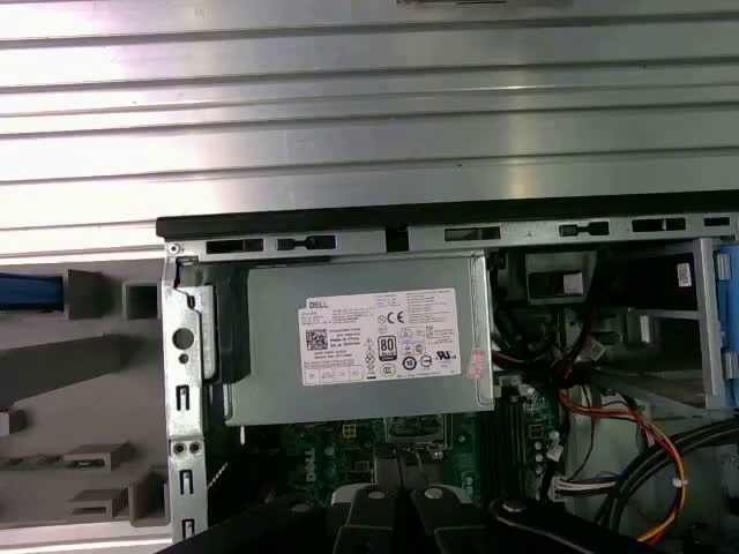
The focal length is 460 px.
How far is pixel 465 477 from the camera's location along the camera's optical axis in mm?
359

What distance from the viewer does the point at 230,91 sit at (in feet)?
1.256

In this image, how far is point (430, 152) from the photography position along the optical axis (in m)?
0.386

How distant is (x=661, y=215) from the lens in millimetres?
218

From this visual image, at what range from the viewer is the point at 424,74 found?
387mm

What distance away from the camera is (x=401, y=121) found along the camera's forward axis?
1.266ft

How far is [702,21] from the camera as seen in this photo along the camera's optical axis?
0.391m

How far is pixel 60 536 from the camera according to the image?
367 mm

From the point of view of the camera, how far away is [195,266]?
21.2cm

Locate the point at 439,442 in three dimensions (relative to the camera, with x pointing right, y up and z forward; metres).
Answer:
(0.054, -0.126, 0.358)

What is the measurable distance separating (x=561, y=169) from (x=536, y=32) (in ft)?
0.394

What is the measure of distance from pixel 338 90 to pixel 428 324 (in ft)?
0.822

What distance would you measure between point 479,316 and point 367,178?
199 millimetres

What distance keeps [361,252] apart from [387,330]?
0.040 m

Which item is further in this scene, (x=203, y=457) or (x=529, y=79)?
(x=529, y=79)

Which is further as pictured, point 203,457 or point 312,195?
point 312,195

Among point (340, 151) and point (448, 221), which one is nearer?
point (448, 221)

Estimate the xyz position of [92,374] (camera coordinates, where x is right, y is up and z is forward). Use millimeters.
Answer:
(-204, -68, 334)

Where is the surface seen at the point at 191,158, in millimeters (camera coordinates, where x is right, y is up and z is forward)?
(-150, 103, 381)

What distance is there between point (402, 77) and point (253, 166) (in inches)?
5.79

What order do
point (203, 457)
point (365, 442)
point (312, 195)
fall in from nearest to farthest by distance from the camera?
point (203, 457) < point (365, 442) < point (312, 195)

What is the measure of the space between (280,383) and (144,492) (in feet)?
0.661

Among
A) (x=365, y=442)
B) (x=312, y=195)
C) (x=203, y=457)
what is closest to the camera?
(x=203, y=457)
